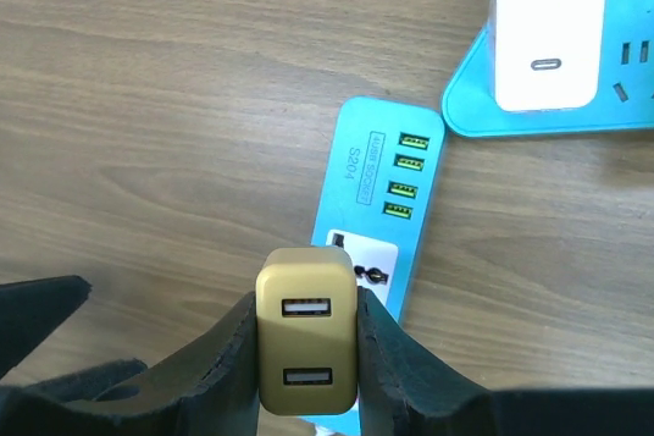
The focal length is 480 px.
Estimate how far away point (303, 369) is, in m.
0.088
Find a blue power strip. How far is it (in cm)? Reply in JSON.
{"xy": [387, 148], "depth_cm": 21.5}
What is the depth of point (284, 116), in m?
0.258
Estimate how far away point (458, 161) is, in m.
0.237
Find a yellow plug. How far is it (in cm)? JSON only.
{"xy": [305, 285], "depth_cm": 12.0}
